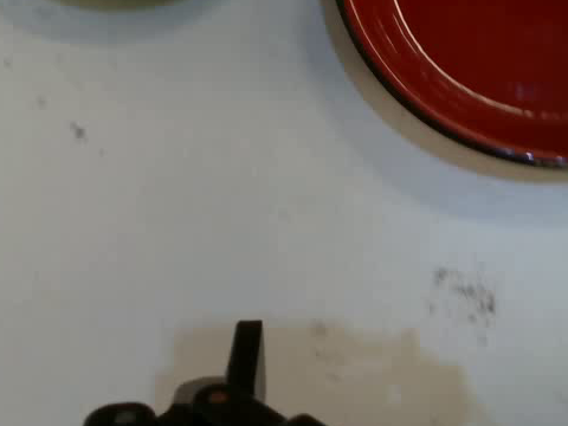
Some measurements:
How far off is pixel (91, 407) from whoever took this picture?
(a) 86.6 cm
(b) 40.2 cm
b
Are the camera and pixel (447, 357) separated by more than 50 cm?
(a) Yes
(b) No
b
how about pixel (527, 204), is it farther than 47 cm from the camera
(a) Yes
(b) No
b
If I'm looking through this camera, how far away is pixel (59, 276)?
(a) 41.1 cm
(b) 27.7 cm
(c) 90.0 cm
(d) 60.8 cm
a
Less than 28 cm from the camera: is that where pixel (160, 39) is?
(a) Yes
(b) No
b
Estimate how far pixel (447, 357) lies from pixel (59, 276) in the physical scene.
(a) 22.0 cm
(b) 42.7 cm
(c) 82.9 cm
a
Let me know the depth of pixel (241, 317).
(a) 39.4 cm
(b) 68.5 cm
a
depth from camera for pixel (258, 283)
(a) 69.3 cm
(b) 121.7 cm
(c) 39.5 cm
(d) 213.8 cm
c
